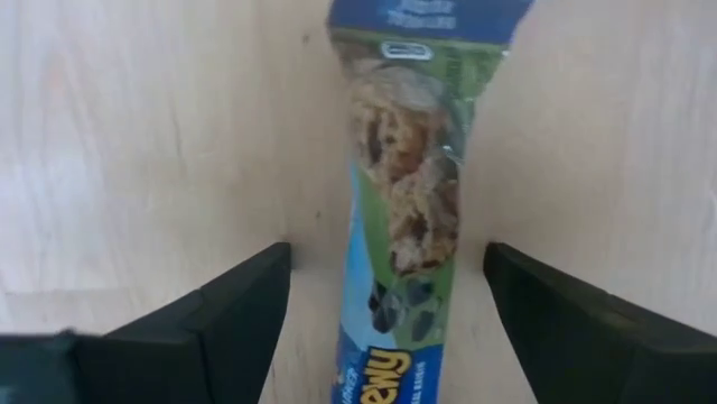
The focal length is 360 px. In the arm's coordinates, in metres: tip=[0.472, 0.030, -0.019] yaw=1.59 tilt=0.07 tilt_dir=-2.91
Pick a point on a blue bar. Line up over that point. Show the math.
Blue bar: pixel (409, 213)
Where the gripper would land: (391, 263)
Offset right in the image ≈ 0.001 m
Offset up in the image ≈ 0.024 m
Image right, in the arm's axes = (cos(yaw), sin(yaw)) = (cos(1.59), sin(1.59)) = (-0.019, 1.000)
Image up, in the arm's axes = (-sin(yaw), cos(yaw)) = (-1.000, -0.019)
Move = offset right · image right + offset up · image up = 0.001 · (-0.019, 1.000) + 0.024 · (-1.000, -0.019) = (-0.024, 0.001) m
Target = tip + move = (0.472, 0.030) + (-0.024, 0.001) = (0.448, 0.031) m
Distance to move = √((-0.024)² + 0.001²) = 0.024 m
Lined up already (within 0.02 m)? 0.024 ≥ 0.02, so no
